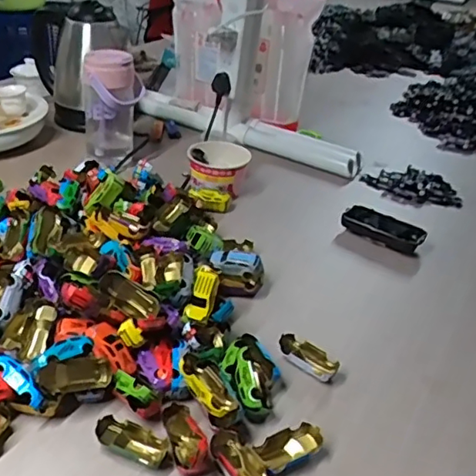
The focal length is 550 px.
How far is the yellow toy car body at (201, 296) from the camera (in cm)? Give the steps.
Endpoints: (209, 266), (193, 320)
Physical size: about 6.1 cm
Apparent size = sqrt((209 - 193)^2 + (320 - 266)^2) = 56 px
Depth = focal length * physical size / apparent size = 550 * 6.1 / 56 = 59.9 cm
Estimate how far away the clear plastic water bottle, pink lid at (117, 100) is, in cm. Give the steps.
Endpoints: (104, 49), (112, 166)
Physical size: about 19.6 cm
Apparent size = sqrt((112 - 104)^2 + (166 - 49)^2) = 117 px
Depth = focal length * physical size / apparent size = 550 * 19.6 / 117 = 92.1 cm
